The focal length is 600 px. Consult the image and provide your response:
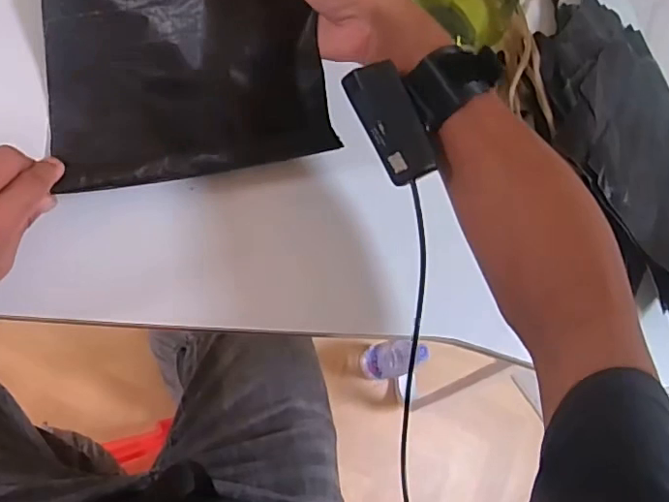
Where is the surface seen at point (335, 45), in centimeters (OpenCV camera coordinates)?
(0.8, -13.6, 39.1)

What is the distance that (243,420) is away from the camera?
1.784ft

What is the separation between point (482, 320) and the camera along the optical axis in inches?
18.69

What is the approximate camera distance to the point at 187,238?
15.38 inches

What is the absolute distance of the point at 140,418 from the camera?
102.6cm

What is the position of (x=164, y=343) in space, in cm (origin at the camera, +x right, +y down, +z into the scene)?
(-30.4, 16.8, 103.3)

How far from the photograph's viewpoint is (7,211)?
0.948ft

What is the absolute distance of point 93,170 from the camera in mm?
355

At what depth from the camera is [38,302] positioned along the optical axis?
32.5 centimetres

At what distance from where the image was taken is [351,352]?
1177 mm

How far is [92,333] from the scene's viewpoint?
3.368 ft

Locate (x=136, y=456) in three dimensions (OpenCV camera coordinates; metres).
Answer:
(-0.293, 0.320, 0.850)
